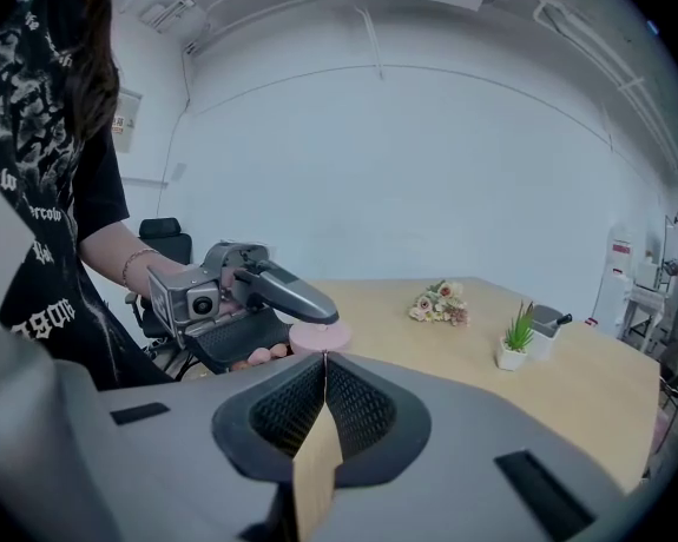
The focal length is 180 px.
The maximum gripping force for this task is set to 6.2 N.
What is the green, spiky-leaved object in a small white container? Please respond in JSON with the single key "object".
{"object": "potted plant"}
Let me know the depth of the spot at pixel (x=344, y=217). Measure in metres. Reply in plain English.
The distance between the camera and the spot at pixel (x=344, y=217) comes out to 1.042 metres.
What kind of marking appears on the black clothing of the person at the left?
White lettering and graphics
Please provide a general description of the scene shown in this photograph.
The photograph shows a room with a pale wall and a light wooden table, viewed through a wide-angle lens from a gripper. A person in a black garment with white lettering stands at the left with another gripping device at hand, near a round pink object. A bunch of flowers and a small potted plant are on the table.
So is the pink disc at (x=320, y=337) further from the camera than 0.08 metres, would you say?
yes
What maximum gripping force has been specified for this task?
The maximum gripping force specified is 6.2 N.
